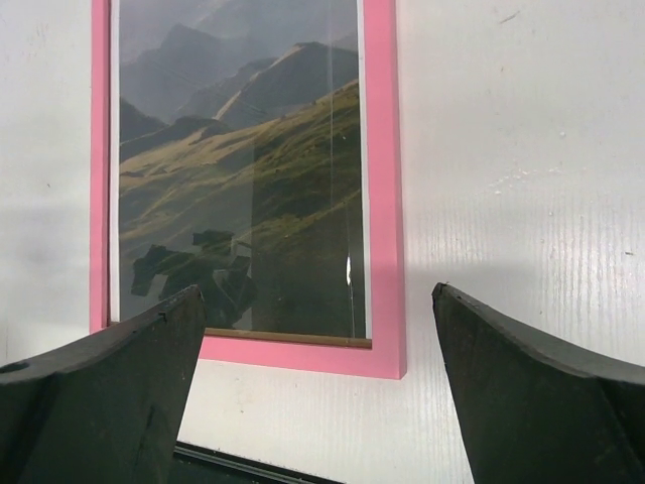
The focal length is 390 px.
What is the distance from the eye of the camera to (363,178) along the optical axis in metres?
0.309

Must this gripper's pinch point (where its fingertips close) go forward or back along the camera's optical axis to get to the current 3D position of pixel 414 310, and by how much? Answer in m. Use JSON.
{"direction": "forward", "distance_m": 0.146}

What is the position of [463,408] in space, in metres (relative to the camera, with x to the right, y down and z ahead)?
(0.042, 0.049, 0.120)

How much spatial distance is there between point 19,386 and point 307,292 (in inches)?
10.64

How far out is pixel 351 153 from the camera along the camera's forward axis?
0.314 m

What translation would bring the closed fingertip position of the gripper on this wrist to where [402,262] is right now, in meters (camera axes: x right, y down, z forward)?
(0.060, -0.009, 0.147)

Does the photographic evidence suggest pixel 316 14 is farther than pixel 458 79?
Yes

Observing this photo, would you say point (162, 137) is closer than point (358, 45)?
No

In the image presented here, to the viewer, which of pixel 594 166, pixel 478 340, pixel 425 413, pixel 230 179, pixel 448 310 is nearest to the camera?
pixel 478 340

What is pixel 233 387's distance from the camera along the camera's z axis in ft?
1.178

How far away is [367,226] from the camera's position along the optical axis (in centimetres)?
30.6

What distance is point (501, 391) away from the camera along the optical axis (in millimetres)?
93

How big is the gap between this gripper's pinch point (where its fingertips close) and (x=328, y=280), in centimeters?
17.1

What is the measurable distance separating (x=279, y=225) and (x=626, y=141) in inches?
9.99

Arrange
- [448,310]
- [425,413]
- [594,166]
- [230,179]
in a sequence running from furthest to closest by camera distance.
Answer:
[230,179] > [425,413] > [594,166] > [448,310]

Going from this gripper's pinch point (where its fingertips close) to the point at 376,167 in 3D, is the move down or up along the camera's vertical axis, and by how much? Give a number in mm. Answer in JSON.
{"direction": "up", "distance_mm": 82}

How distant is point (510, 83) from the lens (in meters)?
0.270

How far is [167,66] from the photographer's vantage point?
0.403 m

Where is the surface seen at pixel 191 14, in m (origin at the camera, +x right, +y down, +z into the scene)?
(-0.136, -0.242, 0.394)

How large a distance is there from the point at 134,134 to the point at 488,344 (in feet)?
1.408

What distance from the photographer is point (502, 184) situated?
0.269 meters

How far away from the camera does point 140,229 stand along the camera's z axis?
409 mm

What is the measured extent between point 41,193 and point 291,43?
0.374 metres

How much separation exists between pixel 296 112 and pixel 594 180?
22.9 cm

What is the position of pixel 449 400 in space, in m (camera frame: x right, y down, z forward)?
(0.091, 0.109, 0.285)

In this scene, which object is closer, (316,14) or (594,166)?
(594,166)

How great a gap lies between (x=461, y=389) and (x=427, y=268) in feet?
0.575
